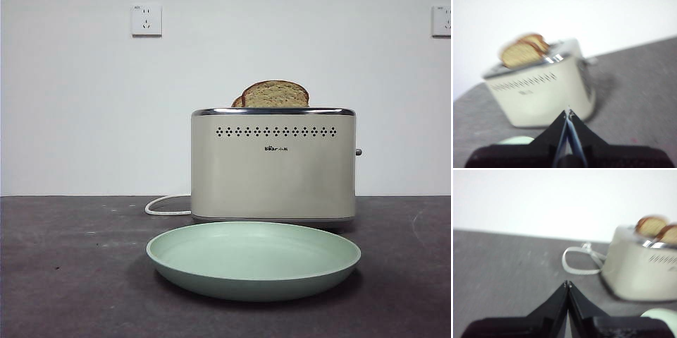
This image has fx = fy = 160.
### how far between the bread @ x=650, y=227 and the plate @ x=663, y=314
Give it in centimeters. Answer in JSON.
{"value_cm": 23.9}

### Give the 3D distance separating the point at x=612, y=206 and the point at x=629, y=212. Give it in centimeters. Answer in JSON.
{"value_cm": 11.3}

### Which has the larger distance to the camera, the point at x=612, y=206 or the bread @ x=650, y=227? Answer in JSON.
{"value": "point at x=612, y=206"}

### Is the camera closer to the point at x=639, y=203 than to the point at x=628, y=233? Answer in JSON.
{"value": false}

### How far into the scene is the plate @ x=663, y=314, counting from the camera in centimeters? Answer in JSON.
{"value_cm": 40.3}

